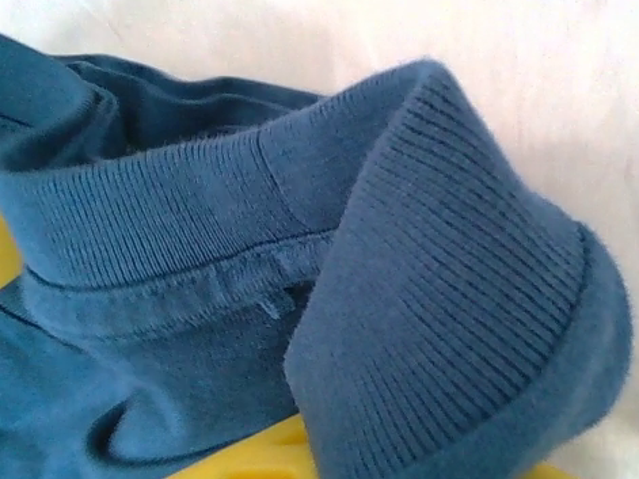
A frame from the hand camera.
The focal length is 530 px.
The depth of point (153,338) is ten centimetres.
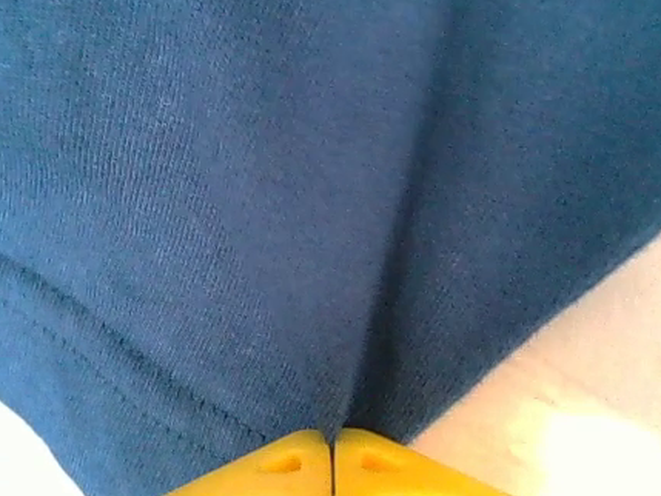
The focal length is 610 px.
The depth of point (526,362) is nine centimetres.
